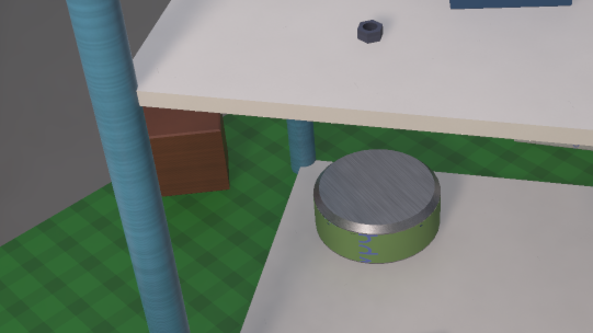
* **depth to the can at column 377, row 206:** 25.2 inches
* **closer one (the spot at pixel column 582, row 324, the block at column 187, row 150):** the spot at pixel column 582, row 324
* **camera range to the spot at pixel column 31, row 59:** 94.2 inches
